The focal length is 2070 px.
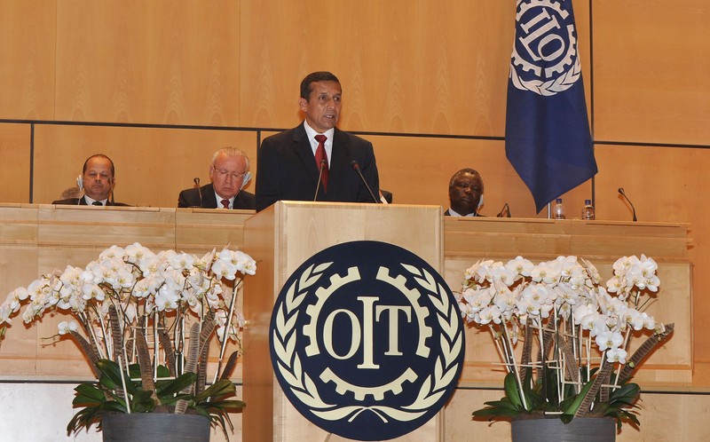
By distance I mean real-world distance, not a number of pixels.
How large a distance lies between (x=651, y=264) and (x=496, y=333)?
620mm

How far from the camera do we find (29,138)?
13.6 meters

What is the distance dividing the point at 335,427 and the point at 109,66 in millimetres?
8510

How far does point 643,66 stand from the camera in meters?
14.8

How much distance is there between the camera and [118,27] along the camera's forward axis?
1390 centimetres

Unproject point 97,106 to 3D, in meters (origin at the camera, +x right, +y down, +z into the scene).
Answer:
(-1.71, -0.76, 13.76)

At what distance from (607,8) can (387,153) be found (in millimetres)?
1975

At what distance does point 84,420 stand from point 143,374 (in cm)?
27

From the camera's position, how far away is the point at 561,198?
14.5 metres

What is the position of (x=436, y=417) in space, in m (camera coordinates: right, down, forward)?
(0.23, 0.55, 5.78)

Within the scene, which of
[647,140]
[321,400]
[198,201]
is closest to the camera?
[321,400]

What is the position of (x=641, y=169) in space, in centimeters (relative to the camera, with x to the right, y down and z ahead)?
(203, -37, 1466)

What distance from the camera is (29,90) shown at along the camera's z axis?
13.7 meters

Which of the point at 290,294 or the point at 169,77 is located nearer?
the point at 290,294

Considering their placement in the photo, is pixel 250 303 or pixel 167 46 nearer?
pixel 250 303

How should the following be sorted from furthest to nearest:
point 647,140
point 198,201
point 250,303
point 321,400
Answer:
1. point 647,140
2. point 198,201
3. point 250,303
4. point 321,400

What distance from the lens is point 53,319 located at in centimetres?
930

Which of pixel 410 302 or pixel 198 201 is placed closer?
pixel 410 302

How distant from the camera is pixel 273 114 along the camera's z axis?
14.1m

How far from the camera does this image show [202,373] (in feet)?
20.4

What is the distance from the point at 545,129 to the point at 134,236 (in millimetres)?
4625

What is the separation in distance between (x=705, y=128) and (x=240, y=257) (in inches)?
365

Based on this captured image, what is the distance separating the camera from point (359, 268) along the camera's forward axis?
580cm
